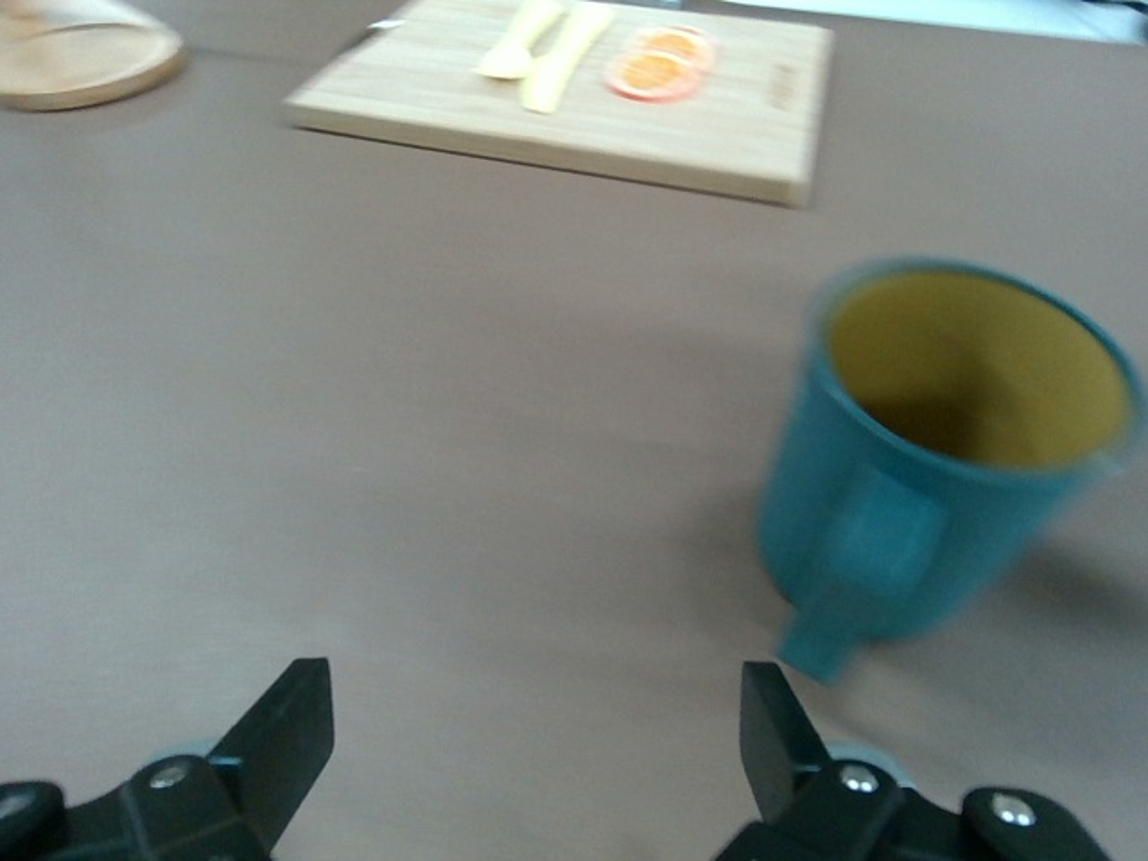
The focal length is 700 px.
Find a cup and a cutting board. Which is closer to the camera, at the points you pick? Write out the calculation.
Cup: at (946, 470), depth ≈ 16.5 cm
Cutting board: at (754, 135), depth ≈ 42.0 cm
Compare the depths: 16.5 < 42.0
Answer: cup
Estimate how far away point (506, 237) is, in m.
0.372
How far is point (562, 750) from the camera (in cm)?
20.3
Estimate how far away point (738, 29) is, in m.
0.528
